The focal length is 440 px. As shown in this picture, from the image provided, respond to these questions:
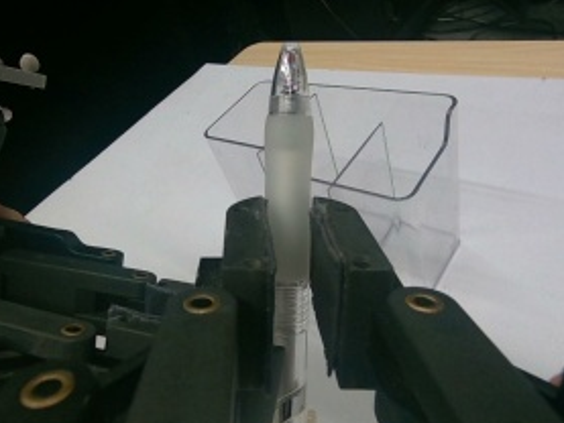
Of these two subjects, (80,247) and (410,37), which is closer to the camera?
(80,247)

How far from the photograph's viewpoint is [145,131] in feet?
1.668

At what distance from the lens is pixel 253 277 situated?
0.071m

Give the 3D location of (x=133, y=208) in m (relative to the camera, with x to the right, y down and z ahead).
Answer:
(-0.139, -0.003, 0.403)

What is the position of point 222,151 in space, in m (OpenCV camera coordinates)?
(-0.035, -0.035, 0.257)

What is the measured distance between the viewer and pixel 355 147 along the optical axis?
27.0 cm

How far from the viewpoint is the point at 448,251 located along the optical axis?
26.4cm

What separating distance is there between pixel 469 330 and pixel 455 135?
0.563ft

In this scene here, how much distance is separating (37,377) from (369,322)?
5.0 centimetres

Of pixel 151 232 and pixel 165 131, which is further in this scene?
pixel 165 131

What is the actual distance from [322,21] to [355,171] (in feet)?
4.378

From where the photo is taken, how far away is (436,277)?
25.6 cm

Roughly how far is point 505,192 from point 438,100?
0.109m

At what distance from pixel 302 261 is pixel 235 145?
0.160 metres

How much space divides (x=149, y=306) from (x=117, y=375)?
7.2 centimetres

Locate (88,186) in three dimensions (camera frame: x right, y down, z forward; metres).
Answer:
(-0.205, -0.027, 0.455)

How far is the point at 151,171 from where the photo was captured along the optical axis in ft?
1.438

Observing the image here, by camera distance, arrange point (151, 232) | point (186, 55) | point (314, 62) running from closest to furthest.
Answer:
point (151, 232)
point (314, 62)
point (186, 55)

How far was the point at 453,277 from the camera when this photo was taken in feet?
0.856

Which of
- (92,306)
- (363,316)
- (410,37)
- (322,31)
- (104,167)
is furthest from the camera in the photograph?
(410,37)

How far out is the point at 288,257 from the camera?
9.3cm

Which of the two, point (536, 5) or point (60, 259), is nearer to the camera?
point (60, 259)

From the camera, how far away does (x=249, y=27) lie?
1.398m
